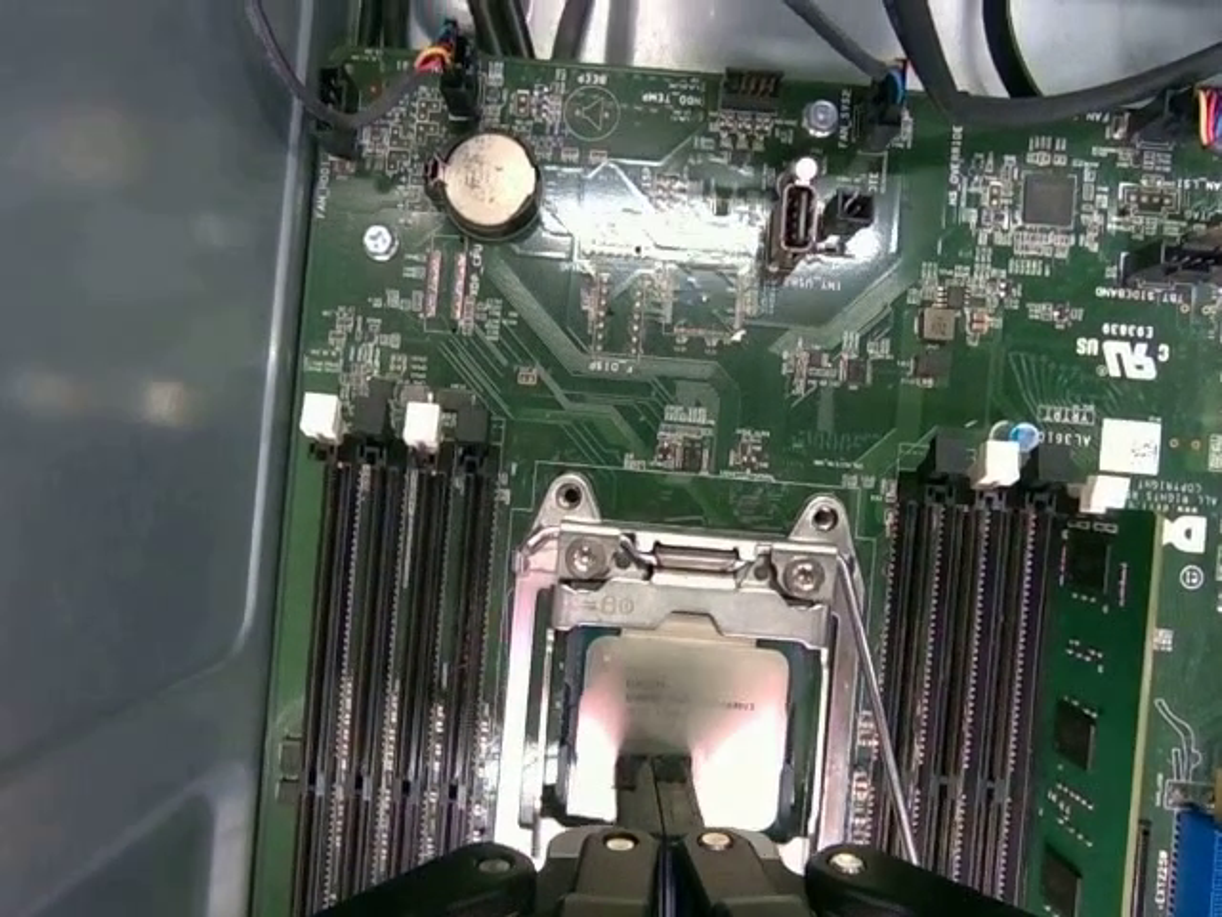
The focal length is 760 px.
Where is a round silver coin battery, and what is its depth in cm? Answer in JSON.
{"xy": [482, 176], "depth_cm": 16.2}
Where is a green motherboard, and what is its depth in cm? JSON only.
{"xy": [631, 365], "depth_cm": 16.7}
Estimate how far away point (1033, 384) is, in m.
0.167
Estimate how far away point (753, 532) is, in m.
0.166
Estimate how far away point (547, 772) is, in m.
0.163
